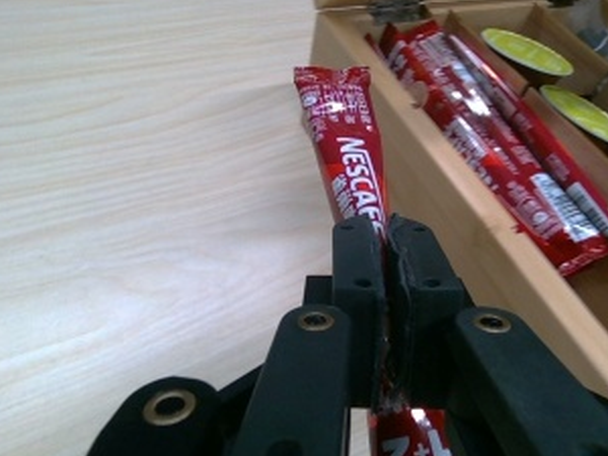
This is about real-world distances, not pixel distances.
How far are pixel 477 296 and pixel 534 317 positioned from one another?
2.7 cm

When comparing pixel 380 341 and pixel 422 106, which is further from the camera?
pixel 422 106

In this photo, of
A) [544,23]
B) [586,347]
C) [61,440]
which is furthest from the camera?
[544,23]

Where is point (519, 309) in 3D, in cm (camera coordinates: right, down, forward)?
(7.5, 2.8, 14.6)

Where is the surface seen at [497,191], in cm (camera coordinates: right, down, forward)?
(8.0, -1.5, 17.5)

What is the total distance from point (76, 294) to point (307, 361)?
16.9 cm

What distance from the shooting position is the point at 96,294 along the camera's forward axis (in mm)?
200

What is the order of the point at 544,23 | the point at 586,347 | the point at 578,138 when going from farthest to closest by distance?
the point at 544,23 → the point at 578,138 → the point at 586,347

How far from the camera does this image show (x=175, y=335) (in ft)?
0.632

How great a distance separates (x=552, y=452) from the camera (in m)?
0.045

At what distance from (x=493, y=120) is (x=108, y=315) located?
19.3 centimetres

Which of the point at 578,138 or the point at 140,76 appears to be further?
the point at 140,76

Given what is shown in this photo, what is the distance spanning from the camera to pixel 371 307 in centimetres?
7.6

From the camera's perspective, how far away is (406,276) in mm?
82

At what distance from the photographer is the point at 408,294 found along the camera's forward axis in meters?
0.077

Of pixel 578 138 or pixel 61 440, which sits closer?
pixel 61 440

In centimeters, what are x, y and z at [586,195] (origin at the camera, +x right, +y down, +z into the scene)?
(11.8, -1.4, 17.3)

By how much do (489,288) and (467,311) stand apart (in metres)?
0.095

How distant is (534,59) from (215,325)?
0.206 m

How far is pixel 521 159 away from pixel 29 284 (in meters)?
0.222

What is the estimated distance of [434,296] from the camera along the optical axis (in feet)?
0.247

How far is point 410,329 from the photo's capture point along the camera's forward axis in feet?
0.253

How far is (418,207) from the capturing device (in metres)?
0.187
